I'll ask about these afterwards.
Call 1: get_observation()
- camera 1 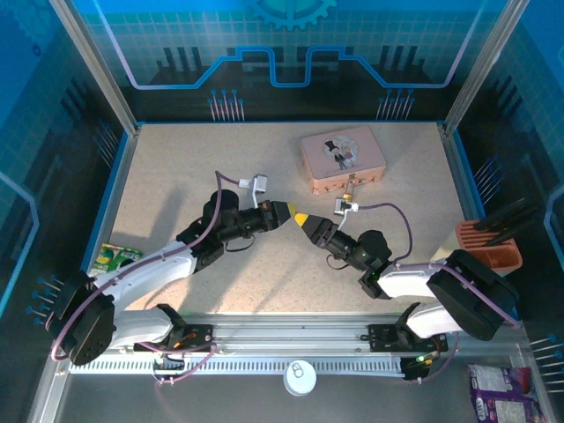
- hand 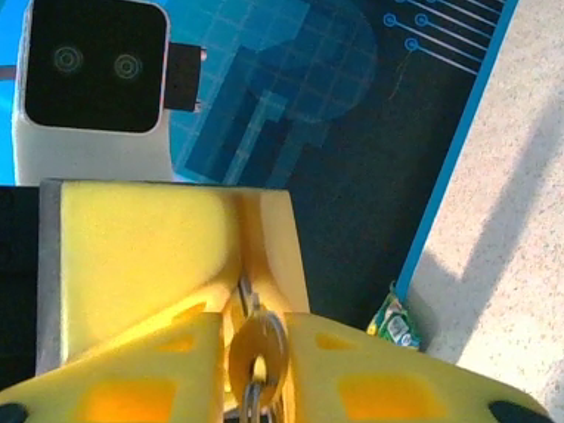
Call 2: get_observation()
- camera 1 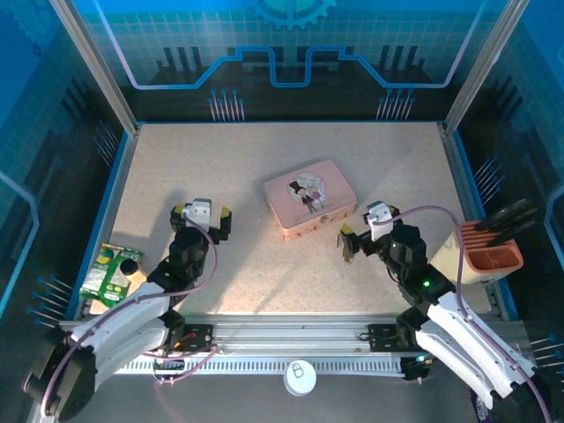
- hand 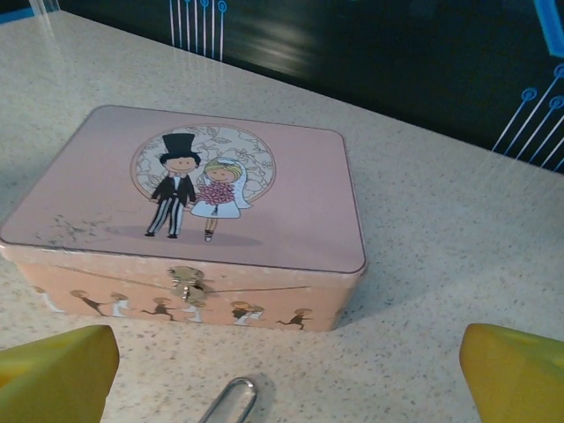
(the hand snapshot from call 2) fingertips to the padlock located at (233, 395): 0.181 m
